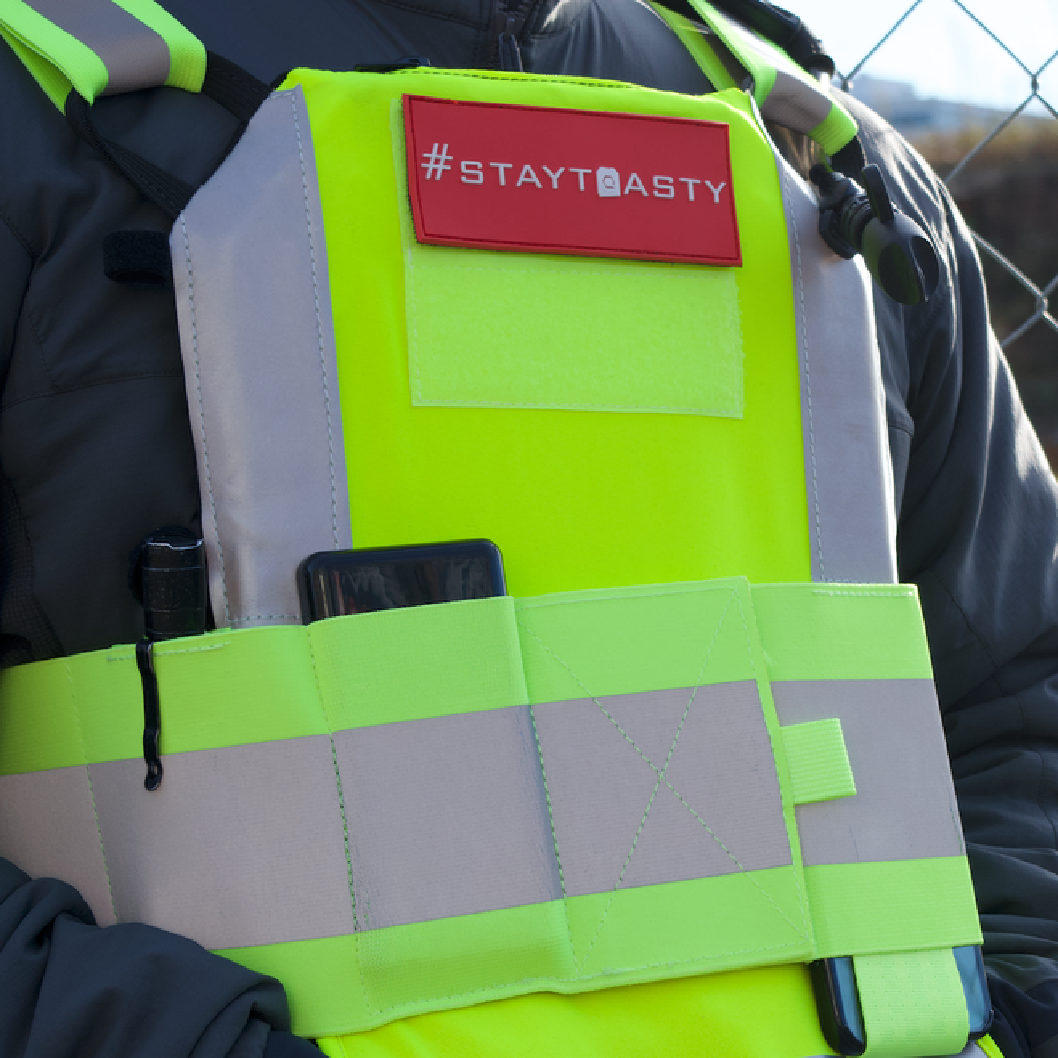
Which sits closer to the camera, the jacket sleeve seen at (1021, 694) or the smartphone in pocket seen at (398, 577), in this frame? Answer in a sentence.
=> Between the jacket sleeve seen at (1021, 694) and the smartphone in pocket seen at (398, 577), the lens is nearest to the smartphone in pocket.
